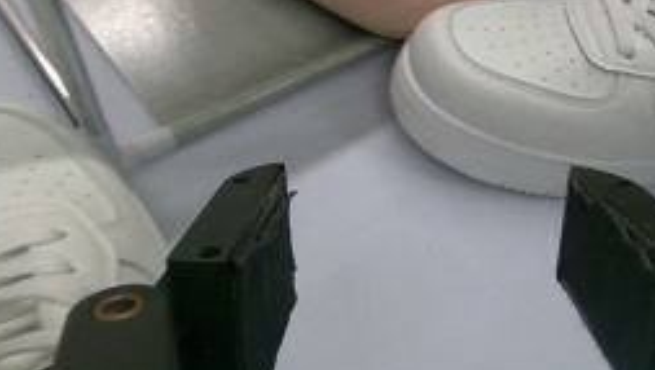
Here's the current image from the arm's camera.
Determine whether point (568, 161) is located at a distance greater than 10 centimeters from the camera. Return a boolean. True
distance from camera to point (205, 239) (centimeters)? 8.5 centimeters
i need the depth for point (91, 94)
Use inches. 9.1 inches
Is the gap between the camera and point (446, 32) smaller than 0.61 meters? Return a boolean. True
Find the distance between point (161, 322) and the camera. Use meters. 0.073 meters
